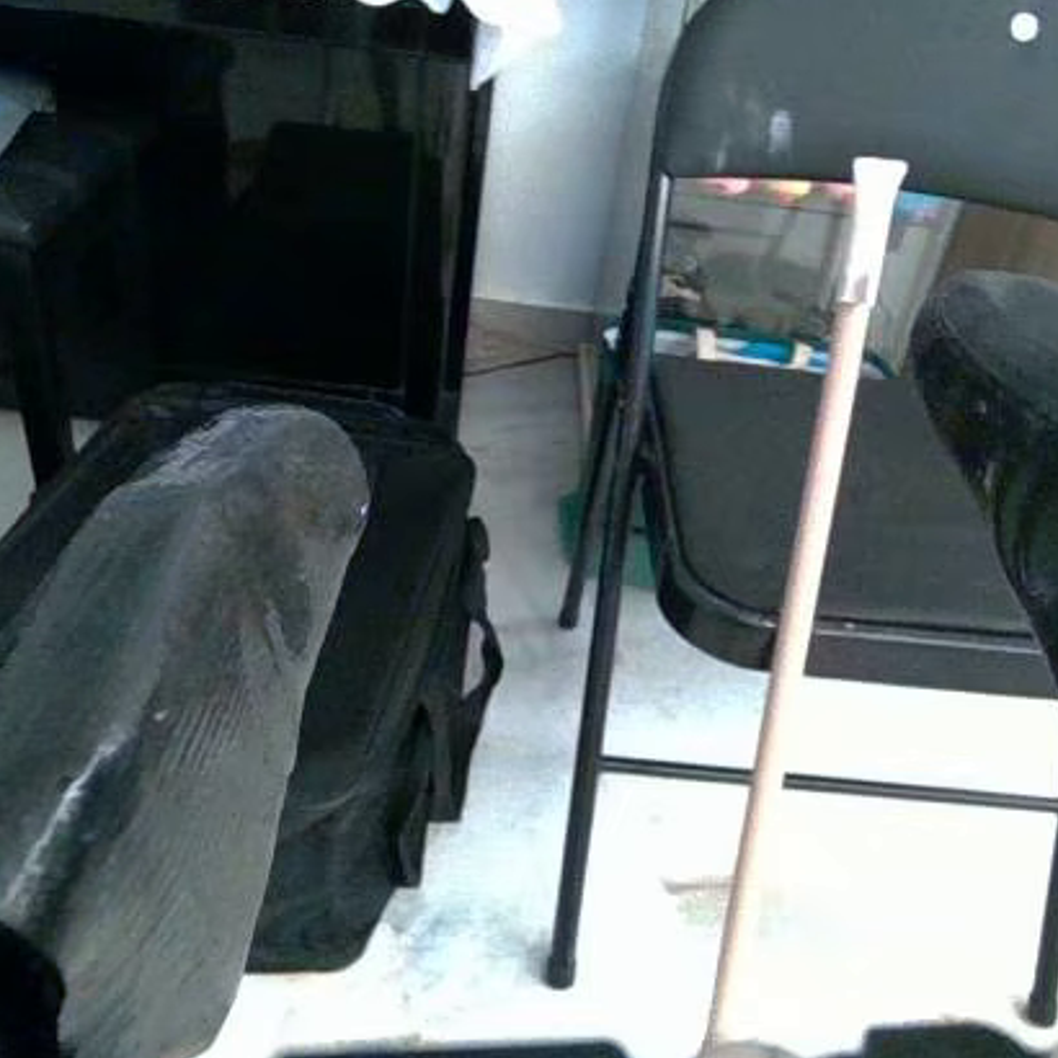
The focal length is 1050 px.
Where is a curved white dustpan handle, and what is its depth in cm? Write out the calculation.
Pixel: (881, 176)
Endpoints: (707, 1035), (882, 159)
Apparent size = √((882 − 707)² + (1035 − 159)²) = 893 px
True size ≈ 53.9 cm
Depth = focal length × true size ÷ apparent size = 1050 × 53.9 ÷ 893 = 63.4 cm
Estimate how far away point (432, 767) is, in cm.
82.6
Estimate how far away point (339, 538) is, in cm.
10.1
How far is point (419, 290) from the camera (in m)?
1.040
